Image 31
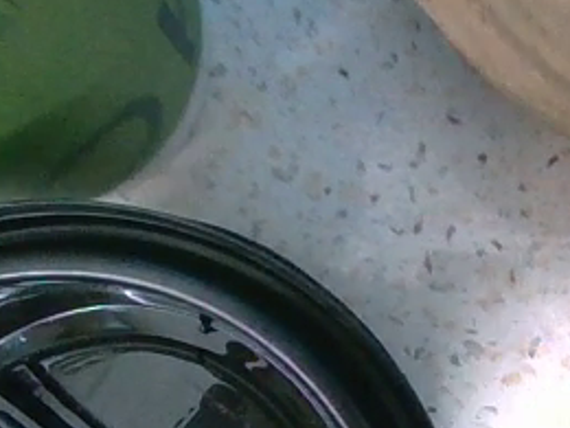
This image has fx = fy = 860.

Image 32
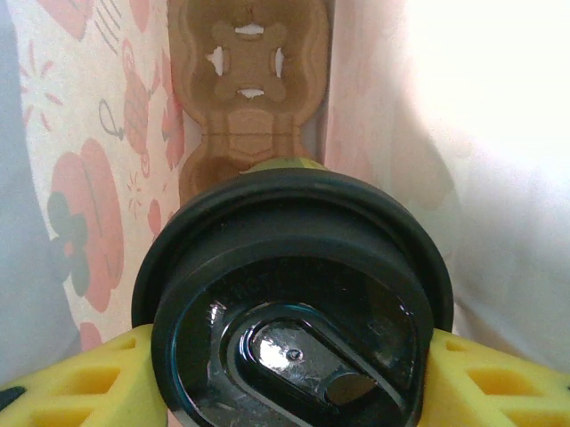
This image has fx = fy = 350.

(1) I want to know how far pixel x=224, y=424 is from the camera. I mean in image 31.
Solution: 4.6 in
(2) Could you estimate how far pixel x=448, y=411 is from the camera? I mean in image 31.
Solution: 6.5 in
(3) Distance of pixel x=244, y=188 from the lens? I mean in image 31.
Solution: 7.0 in
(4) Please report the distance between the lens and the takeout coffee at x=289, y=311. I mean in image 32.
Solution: 3.1 in
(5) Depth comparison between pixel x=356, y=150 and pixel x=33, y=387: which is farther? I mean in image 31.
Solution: Pixel x=356, y=150
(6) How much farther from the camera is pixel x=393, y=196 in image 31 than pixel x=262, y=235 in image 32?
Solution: 3.9 in
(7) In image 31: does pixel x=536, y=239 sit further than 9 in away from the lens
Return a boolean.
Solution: False
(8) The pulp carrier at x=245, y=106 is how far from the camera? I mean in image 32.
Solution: 10.4 in
